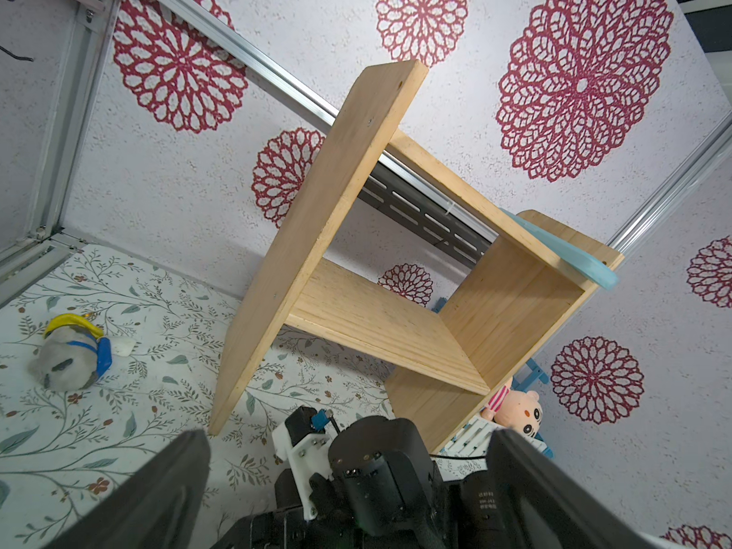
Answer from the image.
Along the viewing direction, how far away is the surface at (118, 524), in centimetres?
5.8 centimetres
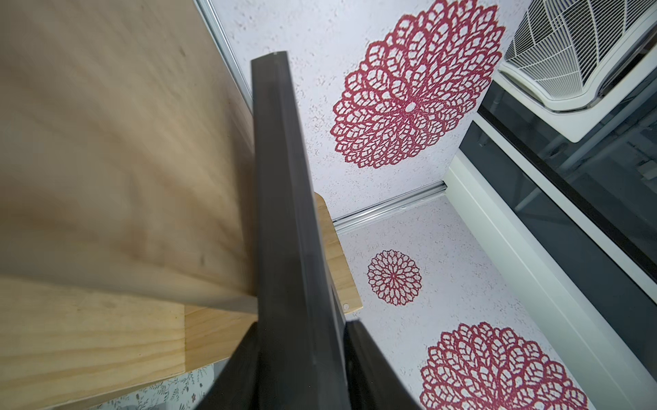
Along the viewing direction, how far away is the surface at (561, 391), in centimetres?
56.9 centimetres
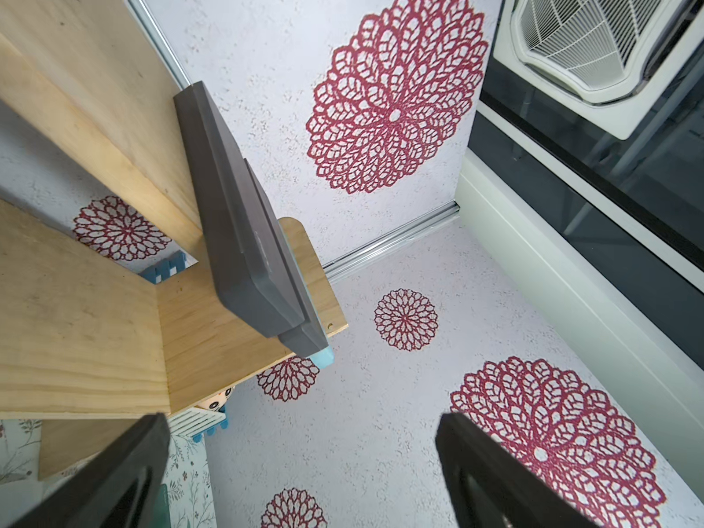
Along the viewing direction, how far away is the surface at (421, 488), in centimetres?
70.7 centimetres
